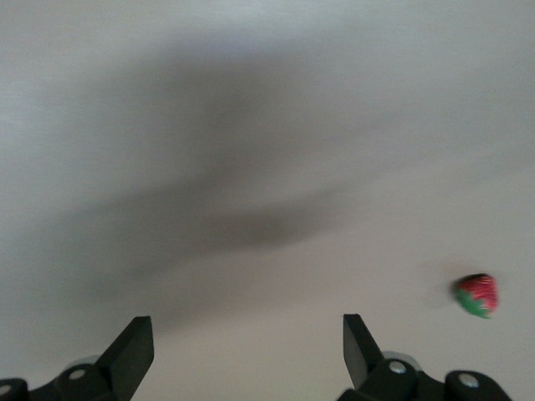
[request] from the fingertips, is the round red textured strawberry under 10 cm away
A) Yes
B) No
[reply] B)
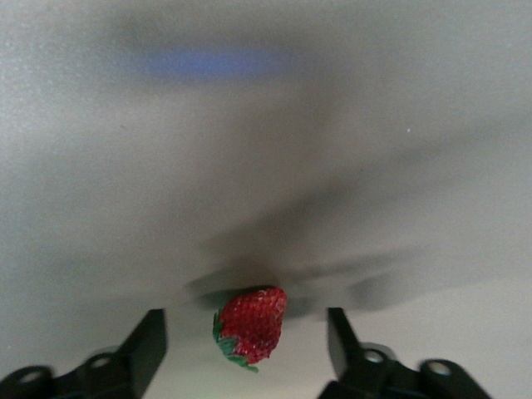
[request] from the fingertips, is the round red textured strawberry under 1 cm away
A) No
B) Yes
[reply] A)
